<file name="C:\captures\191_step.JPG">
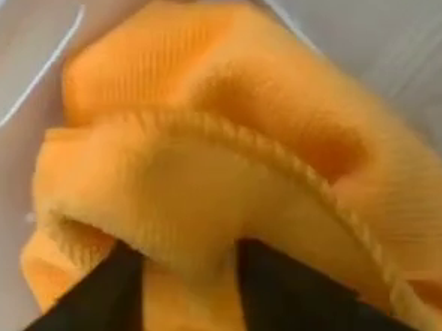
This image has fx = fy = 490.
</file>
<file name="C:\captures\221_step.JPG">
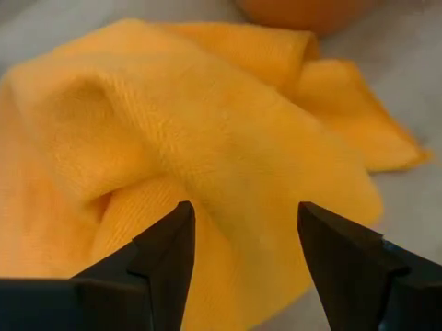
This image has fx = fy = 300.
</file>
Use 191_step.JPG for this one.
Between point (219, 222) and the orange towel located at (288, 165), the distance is 0.02 meters.
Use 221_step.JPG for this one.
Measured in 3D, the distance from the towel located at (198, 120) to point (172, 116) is 0.01 meters.
